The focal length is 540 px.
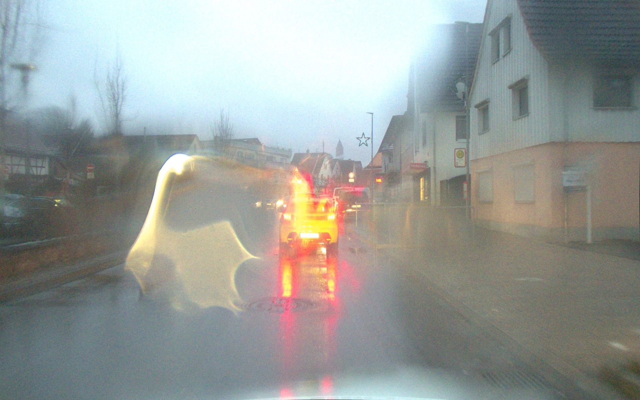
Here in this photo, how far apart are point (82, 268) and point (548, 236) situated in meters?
12.9

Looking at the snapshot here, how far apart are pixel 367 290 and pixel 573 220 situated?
9.78 meters

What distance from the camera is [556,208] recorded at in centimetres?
1597

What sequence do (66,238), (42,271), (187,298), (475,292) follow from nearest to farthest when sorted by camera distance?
1. (187,298)
2. (475,292)
3. (42,271)
4. (66,238)

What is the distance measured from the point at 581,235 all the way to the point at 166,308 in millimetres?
13001

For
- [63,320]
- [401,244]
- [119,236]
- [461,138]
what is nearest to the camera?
[63,320]

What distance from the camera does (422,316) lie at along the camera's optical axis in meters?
6.99

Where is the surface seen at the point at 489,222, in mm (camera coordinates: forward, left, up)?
(21498, -6549, -996)

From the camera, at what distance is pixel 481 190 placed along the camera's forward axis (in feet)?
74.4

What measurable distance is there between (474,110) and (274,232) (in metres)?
12.5

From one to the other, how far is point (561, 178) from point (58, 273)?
13471 mm

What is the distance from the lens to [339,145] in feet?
191

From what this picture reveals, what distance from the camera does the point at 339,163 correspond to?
5838 cm

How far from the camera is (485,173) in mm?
21975

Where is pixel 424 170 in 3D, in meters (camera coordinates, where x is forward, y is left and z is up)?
(31.28, -5.80, 1.46)

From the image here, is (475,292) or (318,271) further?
(318,271)

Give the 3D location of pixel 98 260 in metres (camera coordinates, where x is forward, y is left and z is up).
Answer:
(12.35, 5.21, -1.40)

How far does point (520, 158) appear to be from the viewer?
1836 cm

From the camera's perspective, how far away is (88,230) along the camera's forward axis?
13.5 metres

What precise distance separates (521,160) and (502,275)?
9452 mm

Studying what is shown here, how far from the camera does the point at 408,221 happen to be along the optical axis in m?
23.5

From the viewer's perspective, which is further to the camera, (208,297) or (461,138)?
(461,138)

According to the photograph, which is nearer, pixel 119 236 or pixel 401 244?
pixel 119 236
